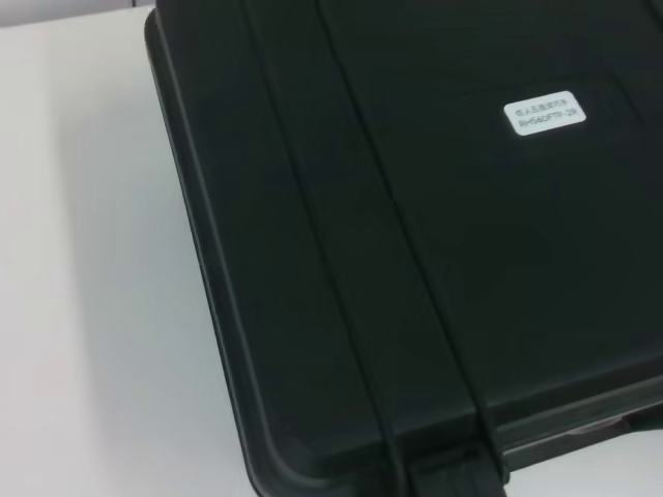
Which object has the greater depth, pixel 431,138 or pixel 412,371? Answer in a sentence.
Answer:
Pixel 431,138, it's more distant.
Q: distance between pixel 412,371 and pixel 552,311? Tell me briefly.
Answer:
Just about 2.0 inches.
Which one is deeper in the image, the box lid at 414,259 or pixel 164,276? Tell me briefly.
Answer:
Pixel 164,276, by depth.
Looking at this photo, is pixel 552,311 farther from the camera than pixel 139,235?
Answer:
No
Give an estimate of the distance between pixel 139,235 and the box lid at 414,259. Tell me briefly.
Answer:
~7.2 inches
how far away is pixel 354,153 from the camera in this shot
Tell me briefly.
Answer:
Looks like 9.1 inches.
